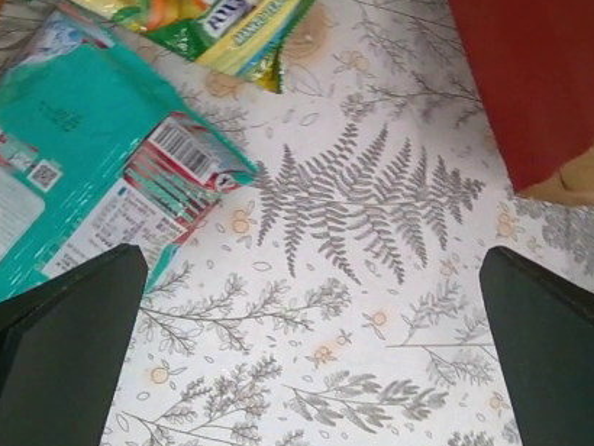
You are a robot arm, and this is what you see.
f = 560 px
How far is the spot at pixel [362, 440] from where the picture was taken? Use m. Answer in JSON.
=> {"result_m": 0.359}
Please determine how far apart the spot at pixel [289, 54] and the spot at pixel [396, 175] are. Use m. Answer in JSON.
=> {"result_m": 0.101}
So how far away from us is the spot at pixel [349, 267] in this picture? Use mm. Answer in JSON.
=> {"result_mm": 350}
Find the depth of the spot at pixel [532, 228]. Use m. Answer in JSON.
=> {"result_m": 0.387}
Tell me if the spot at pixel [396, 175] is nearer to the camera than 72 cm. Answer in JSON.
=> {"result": true}
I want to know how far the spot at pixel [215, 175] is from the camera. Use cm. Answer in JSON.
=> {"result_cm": 29.9}
